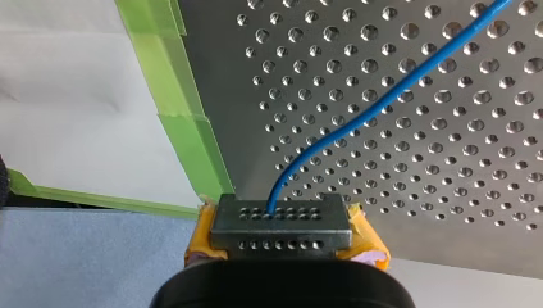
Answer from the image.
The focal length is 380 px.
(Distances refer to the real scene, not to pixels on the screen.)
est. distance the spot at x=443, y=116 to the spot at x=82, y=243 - 456 millimeters.
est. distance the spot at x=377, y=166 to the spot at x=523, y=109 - 96 millimeters.
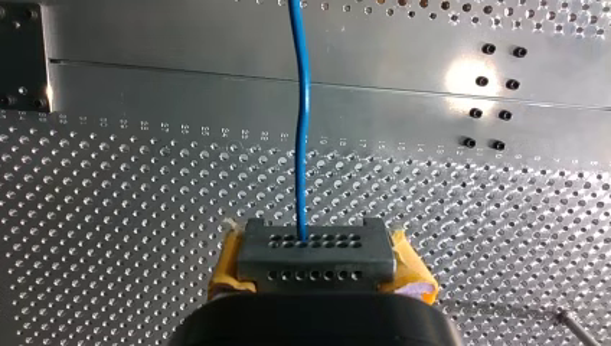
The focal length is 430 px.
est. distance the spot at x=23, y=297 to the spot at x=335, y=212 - 368 millimeters.
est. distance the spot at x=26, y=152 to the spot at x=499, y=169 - 484 millimeters.
